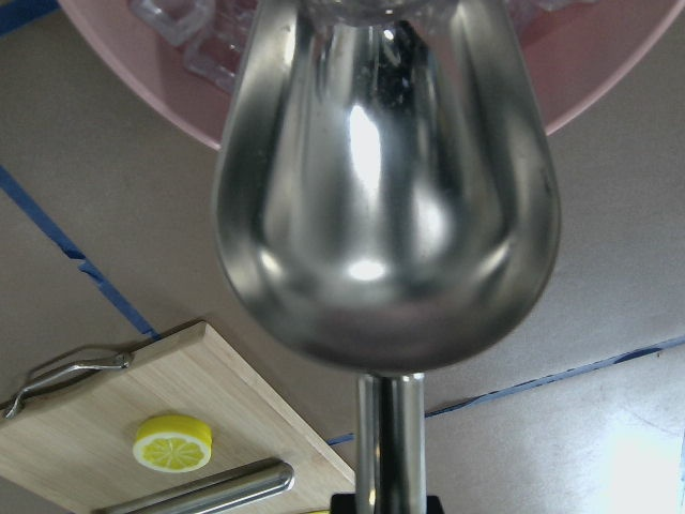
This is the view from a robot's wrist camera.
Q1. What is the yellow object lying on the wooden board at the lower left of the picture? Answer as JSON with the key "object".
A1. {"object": "cut lemon"}

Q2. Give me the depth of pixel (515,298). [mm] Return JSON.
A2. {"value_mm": 107}

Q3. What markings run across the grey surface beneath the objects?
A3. Blue lines run across the grey surface.

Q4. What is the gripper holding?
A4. A shiny metal scoop

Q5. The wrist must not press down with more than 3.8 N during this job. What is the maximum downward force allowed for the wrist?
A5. The wrist may press down with at most 3.8 N.

